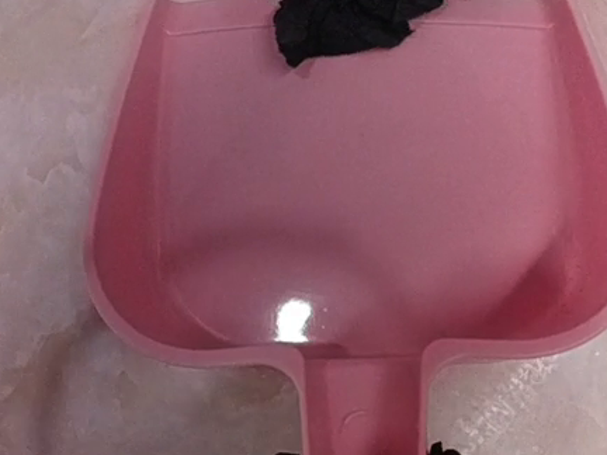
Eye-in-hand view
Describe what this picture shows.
A pink dustpan lies on a pale, mottled surface with a crumpled black piece of material near its front edge.
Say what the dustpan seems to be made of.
It seems to be made of plastic.
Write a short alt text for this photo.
Pink dustpan with a crumpled black scrap at its open edge, seen from above.
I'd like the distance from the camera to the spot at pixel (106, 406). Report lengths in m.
approx. 0.143 m
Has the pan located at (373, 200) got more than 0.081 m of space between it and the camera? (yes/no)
yes
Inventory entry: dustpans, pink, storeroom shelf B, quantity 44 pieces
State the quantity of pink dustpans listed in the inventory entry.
The entry lists 44 pieces.
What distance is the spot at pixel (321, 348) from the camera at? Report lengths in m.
approx. 0.134 m
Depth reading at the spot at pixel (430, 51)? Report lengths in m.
approx. 0.150 m
